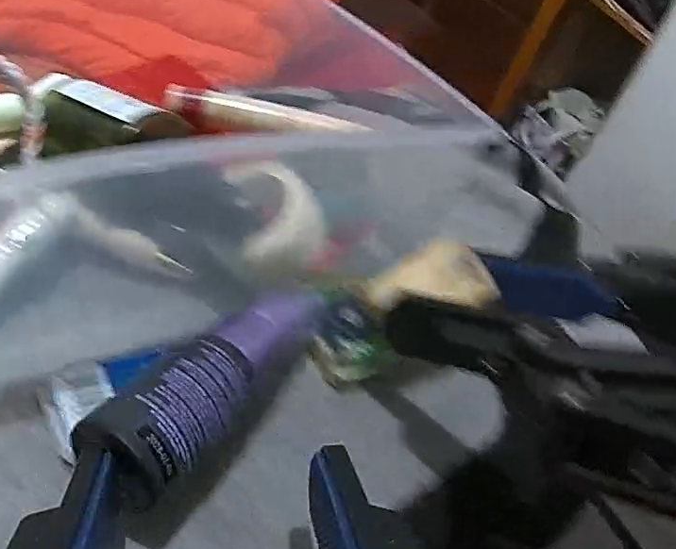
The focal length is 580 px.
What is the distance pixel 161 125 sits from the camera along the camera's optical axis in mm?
176

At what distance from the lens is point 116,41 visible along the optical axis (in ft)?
0.798

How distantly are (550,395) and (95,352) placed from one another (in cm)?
12.4

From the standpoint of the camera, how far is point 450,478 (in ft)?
0.573

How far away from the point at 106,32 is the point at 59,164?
163 mm

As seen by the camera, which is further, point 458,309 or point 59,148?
point 59,148

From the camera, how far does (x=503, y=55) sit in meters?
2.145

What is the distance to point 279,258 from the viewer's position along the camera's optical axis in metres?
0.176

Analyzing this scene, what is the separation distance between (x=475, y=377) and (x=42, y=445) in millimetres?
150

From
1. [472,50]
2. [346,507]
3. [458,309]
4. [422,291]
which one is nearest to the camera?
[346,507]

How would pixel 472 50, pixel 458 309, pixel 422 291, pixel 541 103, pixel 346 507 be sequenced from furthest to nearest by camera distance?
pixel 472 50 > pixel 541 103 > pixel 422 291 > pixel 458 309 > pixel 346 507

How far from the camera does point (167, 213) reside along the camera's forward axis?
0.435ft

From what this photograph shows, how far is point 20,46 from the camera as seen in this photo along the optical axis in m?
0.213

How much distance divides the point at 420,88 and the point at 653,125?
4.184 ft

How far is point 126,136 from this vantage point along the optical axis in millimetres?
169

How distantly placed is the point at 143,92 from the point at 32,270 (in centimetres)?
13.1

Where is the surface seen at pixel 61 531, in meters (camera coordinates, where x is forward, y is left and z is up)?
(0.079, 0.043, -0.042)

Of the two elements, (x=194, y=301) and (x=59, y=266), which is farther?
(x=194, y=301)

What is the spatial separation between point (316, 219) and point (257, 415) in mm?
61

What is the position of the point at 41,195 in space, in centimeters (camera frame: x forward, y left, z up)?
(10.6, 5.9, 1.7)

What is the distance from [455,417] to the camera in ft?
0.635

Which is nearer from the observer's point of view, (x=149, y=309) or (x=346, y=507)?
(x=346, y=507)

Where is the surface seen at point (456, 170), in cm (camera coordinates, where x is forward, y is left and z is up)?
(19.6, -4.2, 3.6)
